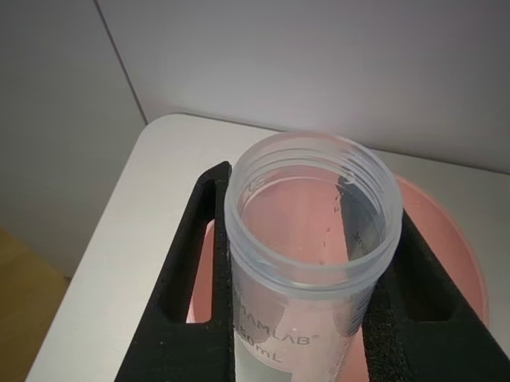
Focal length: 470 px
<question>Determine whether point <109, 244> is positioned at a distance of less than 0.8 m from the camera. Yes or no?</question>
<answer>Yes</answer>
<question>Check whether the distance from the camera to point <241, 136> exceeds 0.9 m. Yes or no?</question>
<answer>No</answer>
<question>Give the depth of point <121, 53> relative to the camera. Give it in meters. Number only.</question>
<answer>0.343</answer>
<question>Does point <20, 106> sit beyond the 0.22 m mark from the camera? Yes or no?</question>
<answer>Yes</answer>
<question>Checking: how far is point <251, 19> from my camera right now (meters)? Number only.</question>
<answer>0.286</answer>
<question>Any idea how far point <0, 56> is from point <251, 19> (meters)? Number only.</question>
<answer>0.230</answer>
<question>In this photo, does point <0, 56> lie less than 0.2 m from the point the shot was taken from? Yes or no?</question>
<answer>No</answer>
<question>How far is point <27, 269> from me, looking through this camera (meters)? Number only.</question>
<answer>1.165</answer>
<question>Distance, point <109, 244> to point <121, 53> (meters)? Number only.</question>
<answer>0.141</answer>
